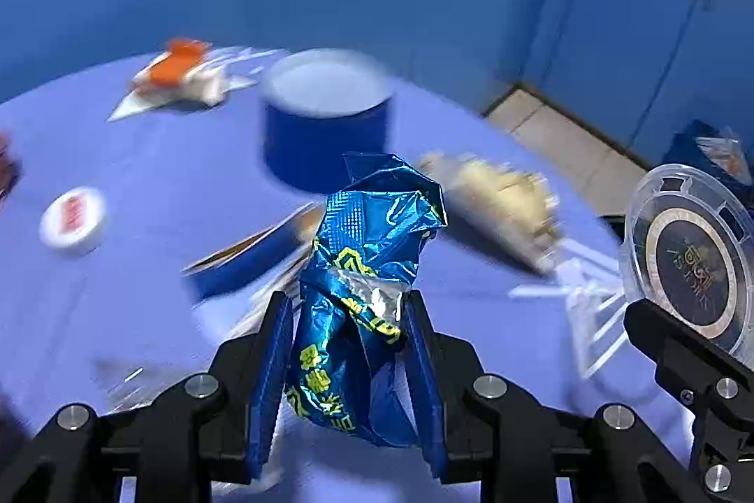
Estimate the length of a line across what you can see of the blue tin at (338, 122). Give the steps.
Physical size: about 6.7 cm
Edges: (263, 122), (390, 122)
Apparent size = 390 - 263 = 127 px
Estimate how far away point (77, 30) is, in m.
0.344
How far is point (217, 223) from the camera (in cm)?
21.9
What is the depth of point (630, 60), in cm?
106.9
